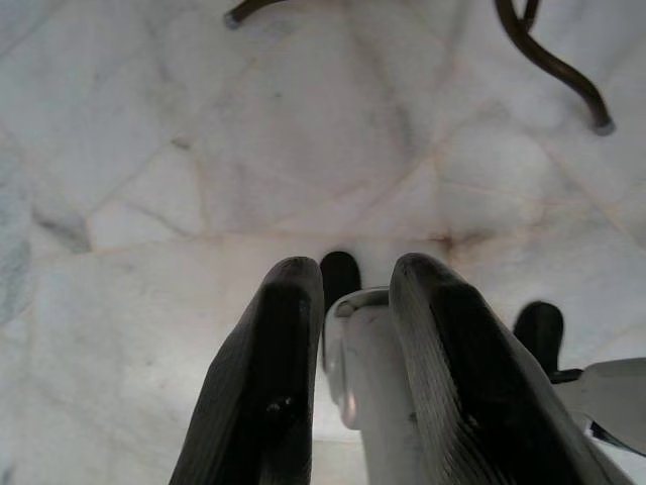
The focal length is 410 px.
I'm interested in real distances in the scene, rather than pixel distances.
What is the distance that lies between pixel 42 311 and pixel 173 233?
25.0 centimetres

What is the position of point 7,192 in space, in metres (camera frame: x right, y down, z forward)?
(-0.529, -0.084, 0.677)

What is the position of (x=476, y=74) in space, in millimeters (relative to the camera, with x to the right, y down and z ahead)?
(242, -270, 654)

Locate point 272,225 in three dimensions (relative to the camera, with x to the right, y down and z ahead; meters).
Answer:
(-0.085, -0.027, 0.650)

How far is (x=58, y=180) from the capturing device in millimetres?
674

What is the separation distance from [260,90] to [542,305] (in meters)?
0.561

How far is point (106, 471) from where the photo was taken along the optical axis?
0.647 m

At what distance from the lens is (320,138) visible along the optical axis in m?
0.655

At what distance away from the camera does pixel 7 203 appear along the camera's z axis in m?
0.675

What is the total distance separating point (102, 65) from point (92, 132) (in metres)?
0.117

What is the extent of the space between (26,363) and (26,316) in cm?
7.5

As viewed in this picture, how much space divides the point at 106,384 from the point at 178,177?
0.351 metres

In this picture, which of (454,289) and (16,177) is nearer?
(454,289)

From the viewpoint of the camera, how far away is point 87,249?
664mm

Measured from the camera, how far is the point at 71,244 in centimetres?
66.6

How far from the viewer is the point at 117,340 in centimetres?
65.5

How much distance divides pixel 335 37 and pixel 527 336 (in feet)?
1.825

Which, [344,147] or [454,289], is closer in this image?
[454,289]

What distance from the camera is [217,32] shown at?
67.3cm

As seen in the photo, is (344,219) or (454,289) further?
(344,219)

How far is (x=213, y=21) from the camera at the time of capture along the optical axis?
67.5 centimetres
